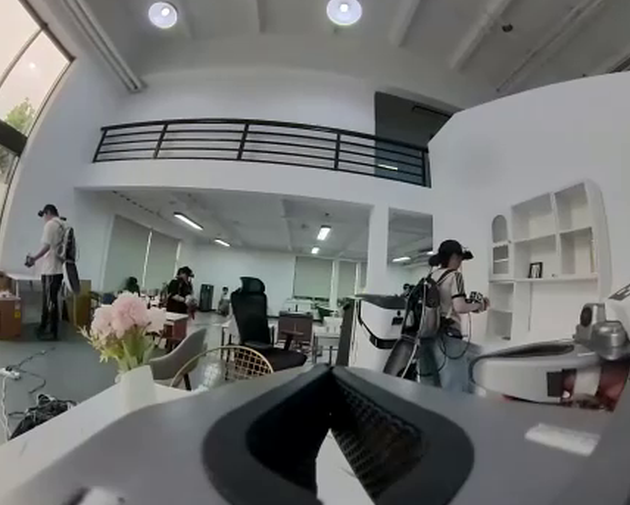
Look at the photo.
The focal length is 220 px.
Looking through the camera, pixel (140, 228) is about 4.9 m away.
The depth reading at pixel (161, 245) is 5.7 m.
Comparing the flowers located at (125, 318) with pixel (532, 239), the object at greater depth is pixel (532, 239).
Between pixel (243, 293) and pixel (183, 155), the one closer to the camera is pixel (243, 293).
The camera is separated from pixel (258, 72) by 3.5 m.
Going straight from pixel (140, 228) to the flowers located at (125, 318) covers 6.2 m.
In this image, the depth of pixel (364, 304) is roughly 2.1 m.
